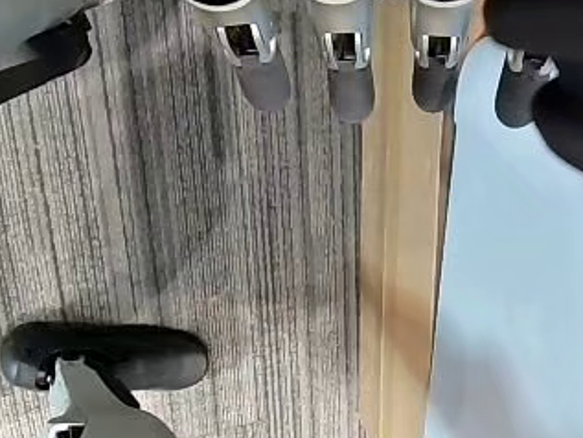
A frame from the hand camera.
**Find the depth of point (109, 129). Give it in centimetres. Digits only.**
58.9

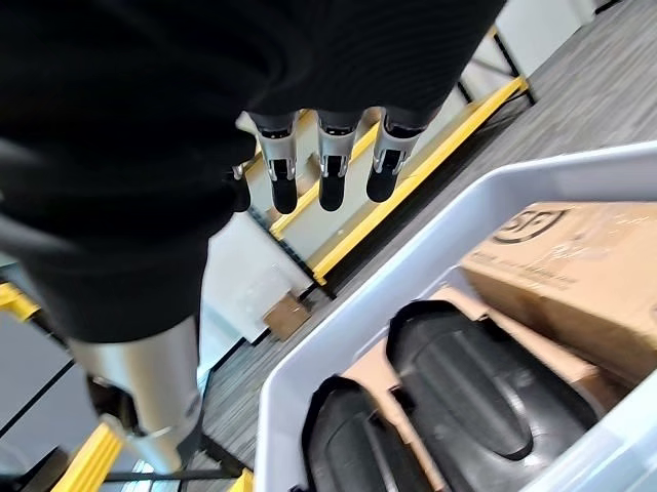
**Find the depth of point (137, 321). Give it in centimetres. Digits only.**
6.3

